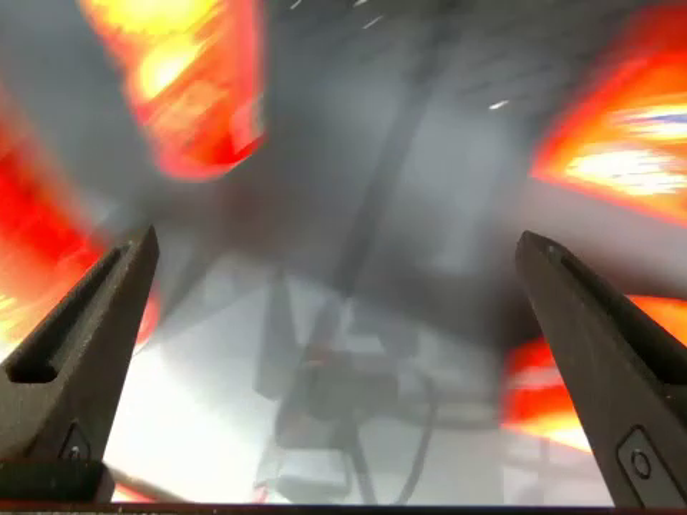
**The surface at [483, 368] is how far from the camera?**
roughly 27.6 cm

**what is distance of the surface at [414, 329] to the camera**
roughly 28.3 cm

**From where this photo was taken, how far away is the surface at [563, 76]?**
roughly 32.8 cm

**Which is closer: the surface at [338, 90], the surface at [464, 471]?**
the surface at [464, 471]

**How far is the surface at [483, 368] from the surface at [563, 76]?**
roughly 20.4 cm

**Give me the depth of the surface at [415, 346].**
roughly 27.8 cm

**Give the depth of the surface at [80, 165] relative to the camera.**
roughly 30.7 cm

